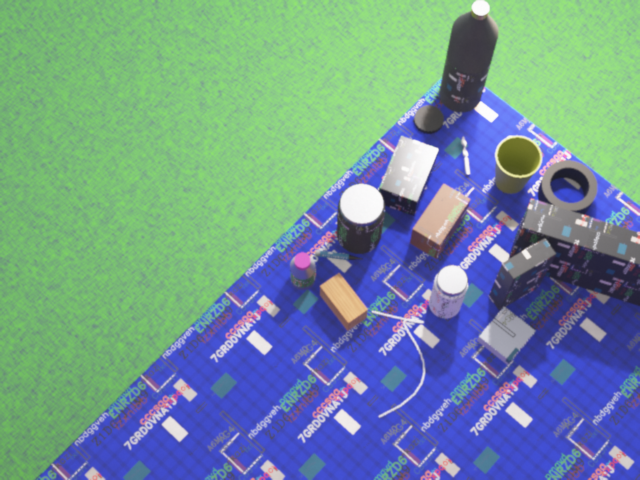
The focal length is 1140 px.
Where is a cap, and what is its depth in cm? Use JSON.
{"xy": [428, 119], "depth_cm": 230.1}
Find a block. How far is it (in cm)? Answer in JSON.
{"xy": [343, 301], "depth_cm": 211.4}
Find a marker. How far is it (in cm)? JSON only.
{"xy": [336, 255], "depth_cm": 219.0}
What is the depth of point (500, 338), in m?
2.111
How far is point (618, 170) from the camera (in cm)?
304.4
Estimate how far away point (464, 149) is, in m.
2.280
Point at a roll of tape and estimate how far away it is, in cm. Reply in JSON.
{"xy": [573, 174], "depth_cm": 224.4}
